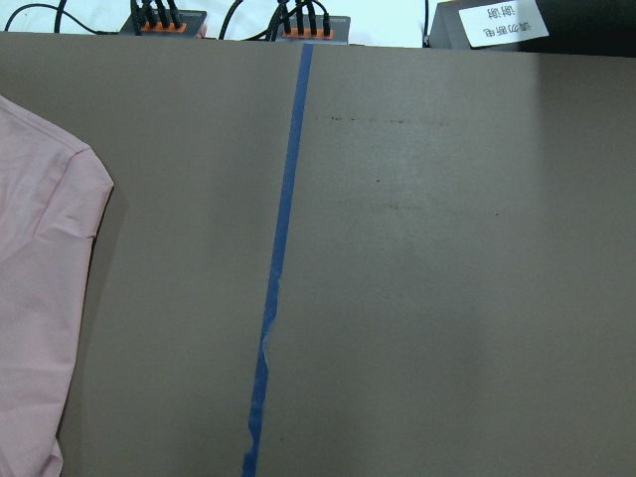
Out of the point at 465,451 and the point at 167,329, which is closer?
the point at 465,451

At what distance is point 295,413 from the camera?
1.112 ft

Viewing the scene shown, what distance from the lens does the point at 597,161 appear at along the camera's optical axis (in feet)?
1.265

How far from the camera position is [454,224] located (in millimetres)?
376

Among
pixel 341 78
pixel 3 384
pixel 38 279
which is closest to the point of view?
pixel 3 384

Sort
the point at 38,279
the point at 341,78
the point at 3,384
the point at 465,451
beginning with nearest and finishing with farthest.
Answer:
the point at 465,451, the point at 3,384, the point at 38,279, the point at 341,78

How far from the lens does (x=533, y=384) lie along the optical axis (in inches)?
13.25

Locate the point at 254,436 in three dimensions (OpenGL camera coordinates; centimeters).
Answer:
(-4.7, -14.6, -33.5)

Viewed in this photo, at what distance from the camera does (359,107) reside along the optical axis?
1.353 feet

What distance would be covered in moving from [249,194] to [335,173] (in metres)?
0.075

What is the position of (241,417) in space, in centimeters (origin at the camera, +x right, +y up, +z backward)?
(-5.7, -13.4, -34.0)

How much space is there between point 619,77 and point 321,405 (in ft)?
1.260

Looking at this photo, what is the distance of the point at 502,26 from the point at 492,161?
0.174 meters

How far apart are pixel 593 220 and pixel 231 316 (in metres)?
0.301

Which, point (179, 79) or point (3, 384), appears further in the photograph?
point (179, 79)

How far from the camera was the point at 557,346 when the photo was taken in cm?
34.4

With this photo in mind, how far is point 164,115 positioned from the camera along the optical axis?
0.421m

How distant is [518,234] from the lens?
370 mm

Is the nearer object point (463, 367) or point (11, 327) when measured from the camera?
point (463, 367)

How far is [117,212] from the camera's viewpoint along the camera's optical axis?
395 mm

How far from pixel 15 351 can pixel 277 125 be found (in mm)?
283

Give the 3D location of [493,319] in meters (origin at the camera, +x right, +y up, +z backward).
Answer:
(0.133, -0.063, -0.352)

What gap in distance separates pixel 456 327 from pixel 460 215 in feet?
0.301
